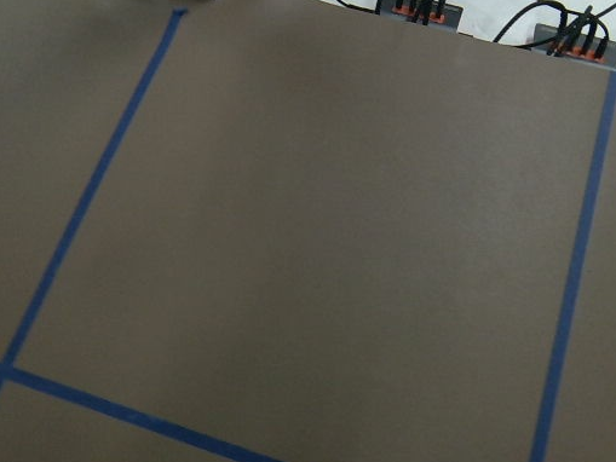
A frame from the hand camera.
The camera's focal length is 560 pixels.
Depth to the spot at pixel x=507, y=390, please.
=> 40.6cm.
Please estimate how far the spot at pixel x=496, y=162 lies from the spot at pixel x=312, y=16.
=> 22.0cm.
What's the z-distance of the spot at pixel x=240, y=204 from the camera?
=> 46.7cm.
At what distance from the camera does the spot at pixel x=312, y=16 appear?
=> 52.6cm.
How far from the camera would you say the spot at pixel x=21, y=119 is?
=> 50.5cm.
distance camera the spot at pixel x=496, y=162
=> 46.7cm.
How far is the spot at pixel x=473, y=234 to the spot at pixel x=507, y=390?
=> 12.2cm.
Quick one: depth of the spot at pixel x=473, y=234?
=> 44.7cm.
